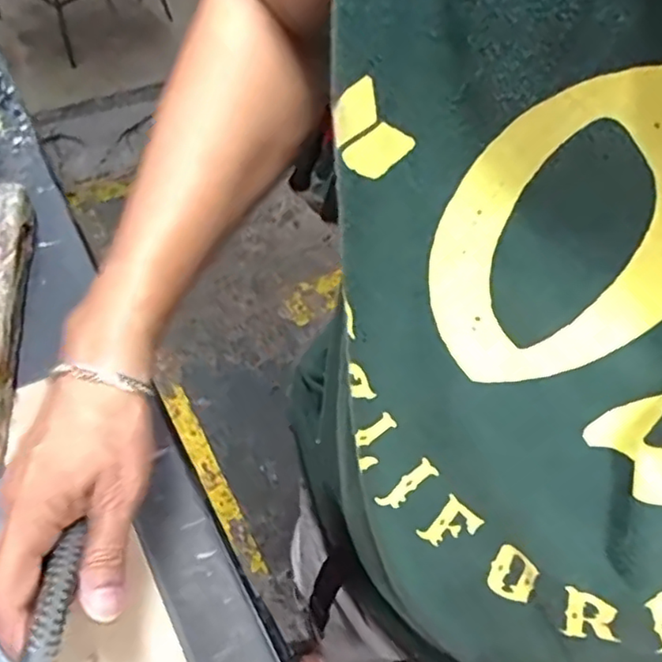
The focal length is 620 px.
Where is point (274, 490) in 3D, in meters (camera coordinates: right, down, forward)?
(-0.122, 0.347, 1.319)

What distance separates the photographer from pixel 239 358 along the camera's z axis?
5.015ft

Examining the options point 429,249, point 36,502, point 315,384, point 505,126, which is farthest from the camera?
point 315,384

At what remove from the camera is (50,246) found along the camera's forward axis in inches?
21.24

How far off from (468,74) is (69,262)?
0.431 meters

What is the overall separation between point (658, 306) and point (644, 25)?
8.4cm

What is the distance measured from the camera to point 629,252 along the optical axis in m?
0.203

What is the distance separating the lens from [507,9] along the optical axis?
0.185 metres

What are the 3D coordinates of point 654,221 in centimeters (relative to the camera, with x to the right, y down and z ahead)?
(9.8, -3.3, 19.4)

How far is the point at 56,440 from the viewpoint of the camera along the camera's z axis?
29.8cm

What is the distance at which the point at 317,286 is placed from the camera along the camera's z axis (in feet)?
5.596

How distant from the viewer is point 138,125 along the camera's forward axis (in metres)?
1.891

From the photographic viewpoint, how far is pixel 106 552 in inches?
11.52

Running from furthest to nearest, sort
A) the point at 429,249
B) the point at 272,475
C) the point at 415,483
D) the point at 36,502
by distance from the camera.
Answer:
the point at 272,475 → the point at 36,502 → the point at 415,483 → the point at 429,249

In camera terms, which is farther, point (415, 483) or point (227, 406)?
point (227, 406)

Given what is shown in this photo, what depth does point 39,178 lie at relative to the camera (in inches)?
23.32

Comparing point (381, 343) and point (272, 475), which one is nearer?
point (381, 343)

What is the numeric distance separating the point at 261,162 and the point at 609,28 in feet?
0.767

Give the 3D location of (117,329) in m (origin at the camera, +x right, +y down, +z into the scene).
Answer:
(-0.110, -0.001, 0.316)

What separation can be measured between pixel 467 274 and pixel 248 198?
7.34 inches

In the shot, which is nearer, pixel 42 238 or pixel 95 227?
pixel 42 238

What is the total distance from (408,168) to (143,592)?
11.49 inches

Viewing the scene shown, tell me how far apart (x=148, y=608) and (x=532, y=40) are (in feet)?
1.130
